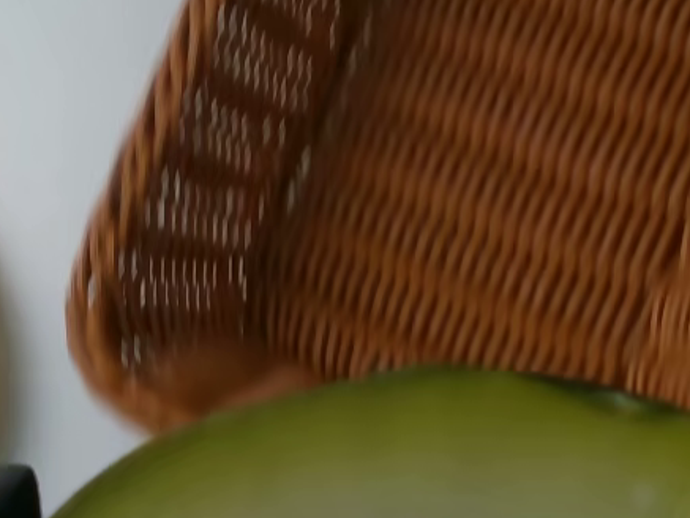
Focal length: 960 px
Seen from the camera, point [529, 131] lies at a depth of 33.8 cm.
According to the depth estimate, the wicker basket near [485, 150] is 34.0 cm from the camera.
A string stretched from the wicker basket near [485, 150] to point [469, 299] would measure 5.3 cm.
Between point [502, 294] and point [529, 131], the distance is 5.8 cm.
